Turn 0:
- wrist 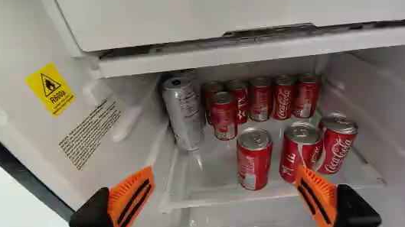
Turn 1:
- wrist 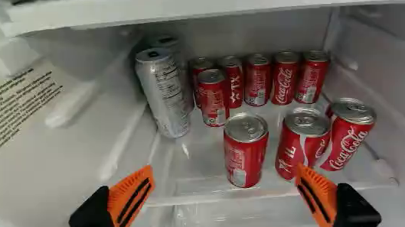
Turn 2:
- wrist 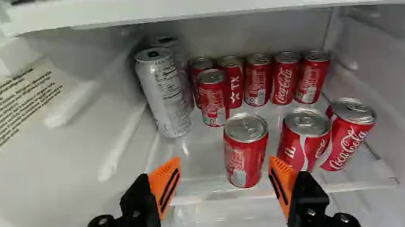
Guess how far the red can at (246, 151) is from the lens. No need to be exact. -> about 217 mm
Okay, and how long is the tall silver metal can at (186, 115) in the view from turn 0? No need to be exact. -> about 159 mm
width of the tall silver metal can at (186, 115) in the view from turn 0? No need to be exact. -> about 69 mm
